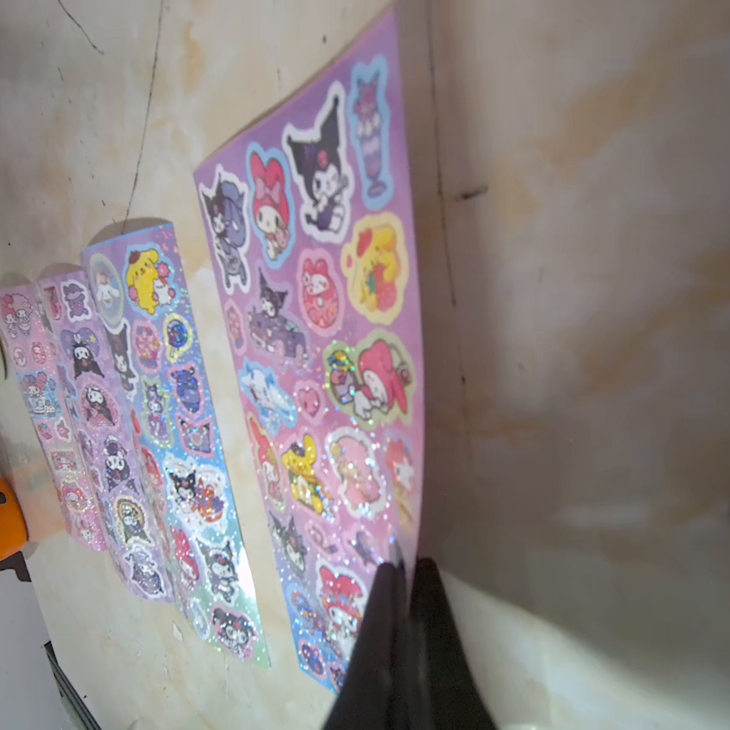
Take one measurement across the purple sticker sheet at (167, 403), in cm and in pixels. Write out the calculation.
Physical size ≈ 16.8 cm
Edge pixels: (125, 235), (229, 650)
Apparent size = √((229 − 125)² + (650 − 235)²) = 428 px
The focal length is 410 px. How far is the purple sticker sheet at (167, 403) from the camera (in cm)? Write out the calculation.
Depth = focal length × physical size / apparent size = 410 × 16.8 / 428 = 16.1 cm
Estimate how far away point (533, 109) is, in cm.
6.6
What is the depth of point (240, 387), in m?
0.134
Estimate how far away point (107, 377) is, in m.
0.201
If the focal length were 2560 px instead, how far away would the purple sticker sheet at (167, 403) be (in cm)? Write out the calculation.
Depth = focal length × physical size / apparent size = 2560 × 16.8 / 428 = 100.5 cm
